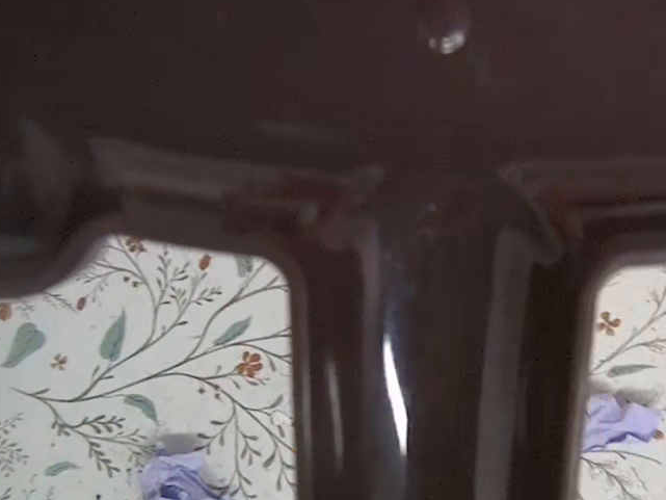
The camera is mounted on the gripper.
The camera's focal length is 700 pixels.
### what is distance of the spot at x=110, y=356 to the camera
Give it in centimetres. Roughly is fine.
47 cm

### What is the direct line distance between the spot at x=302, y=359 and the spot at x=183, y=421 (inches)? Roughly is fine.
16 in

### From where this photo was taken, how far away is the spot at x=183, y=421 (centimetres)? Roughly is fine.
45 cm

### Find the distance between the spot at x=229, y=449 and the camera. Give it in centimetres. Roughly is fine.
44 cm

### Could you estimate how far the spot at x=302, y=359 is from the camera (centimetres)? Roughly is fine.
7 cm

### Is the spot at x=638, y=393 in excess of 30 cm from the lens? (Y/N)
Y

